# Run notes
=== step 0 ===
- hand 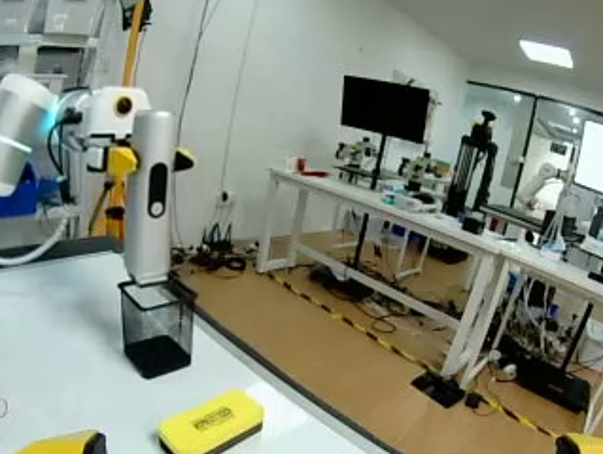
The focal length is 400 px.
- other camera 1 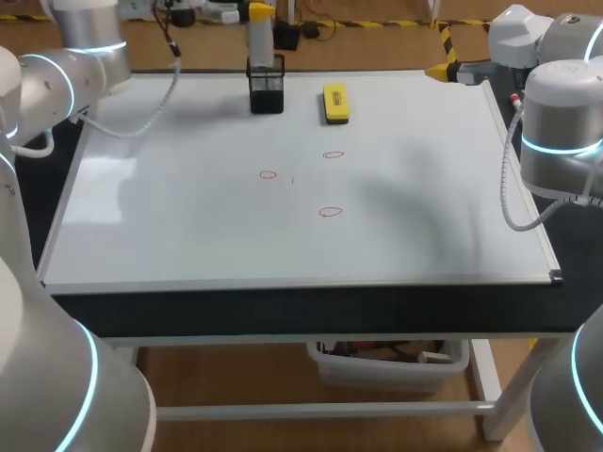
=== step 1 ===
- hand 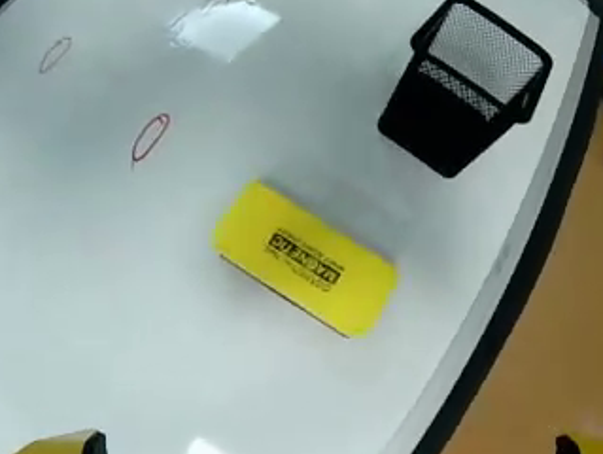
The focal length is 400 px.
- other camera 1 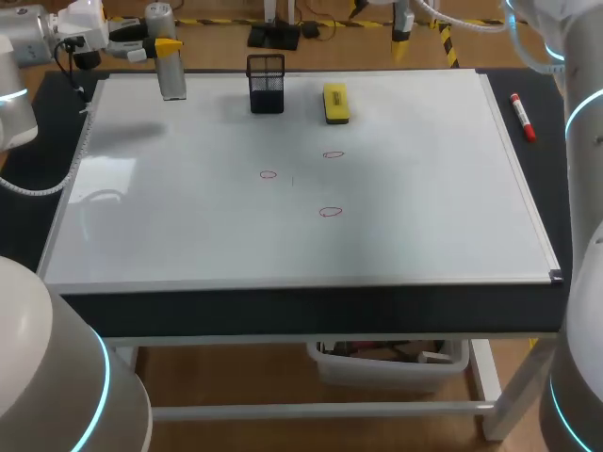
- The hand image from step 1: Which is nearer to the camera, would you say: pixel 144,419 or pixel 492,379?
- Pixel 144,419
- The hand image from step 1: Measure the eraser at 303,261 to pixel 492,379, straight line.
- 104 cm
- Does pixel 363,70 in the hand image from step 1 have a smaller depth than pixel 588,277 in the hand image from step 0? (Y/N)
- Y
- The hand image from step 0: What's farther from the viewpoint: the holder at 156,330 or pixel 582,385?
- Pixel 582,385
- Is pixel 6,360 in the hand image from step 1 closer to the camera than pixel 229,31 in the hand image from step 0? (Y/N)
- Y
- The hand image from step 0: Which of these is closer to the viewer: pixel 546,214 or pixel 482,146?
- Pixel 546,214
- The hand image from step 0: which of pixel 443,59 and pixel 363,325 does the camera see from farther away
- Pixel 443,59
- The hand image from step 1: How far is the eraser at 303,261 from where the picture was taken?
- 23 cm
